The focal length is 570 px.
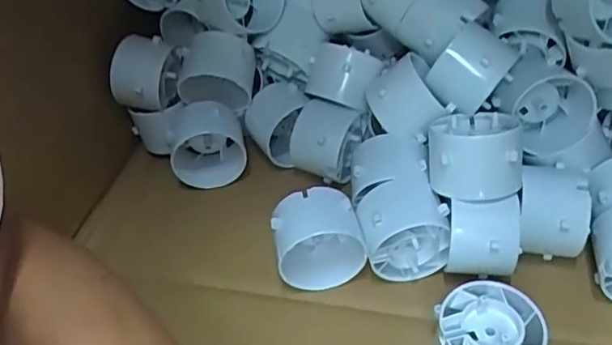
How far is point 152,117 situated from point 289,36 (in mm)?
108

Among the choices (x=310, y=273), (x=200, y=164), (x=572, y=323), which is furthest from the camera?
(x=200, y=164)

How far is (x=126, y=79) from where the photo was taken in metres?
0.373

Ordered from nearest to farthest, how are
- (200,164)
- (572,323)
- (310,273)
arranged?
(572,323), (310,273), (200,164)

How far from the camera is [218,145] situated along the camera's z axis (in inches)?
15.49

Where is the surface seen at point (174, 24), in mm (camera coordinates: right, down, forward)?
(-86, -97, 376)

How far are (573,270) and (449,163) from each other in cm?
10.3

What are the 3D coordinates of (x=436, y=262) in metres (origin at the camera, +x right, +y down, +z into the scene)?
(0.074, 0.051, 0.322)

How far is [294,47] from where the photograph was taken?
14.84 inches

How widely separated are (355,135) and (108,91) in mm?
173

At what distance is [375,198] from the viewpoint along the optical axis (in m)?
0.317

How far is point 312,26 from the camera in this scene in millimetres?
368

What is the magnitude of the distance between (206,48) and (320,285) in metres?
0.170

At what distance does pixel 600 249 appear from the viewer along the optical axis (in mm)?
303

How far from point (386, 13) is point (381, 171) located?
0.316 ft

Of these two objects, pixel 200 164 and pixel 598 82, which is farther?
pixel 200 164

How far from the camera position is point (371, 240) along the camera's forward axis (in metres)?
0.307

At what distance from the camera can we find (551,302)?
30.7 cm

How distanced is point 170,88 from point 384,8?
0.153m

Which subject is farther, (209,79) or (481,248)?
(209,79)

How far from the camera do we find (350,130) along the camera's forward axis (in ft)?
1.177

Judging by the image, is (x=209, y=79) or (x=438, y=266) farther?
(x=209, y=79)

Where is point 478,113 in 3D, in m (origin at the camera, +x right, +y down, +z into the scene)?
(0.098, -0.033, 0.326)
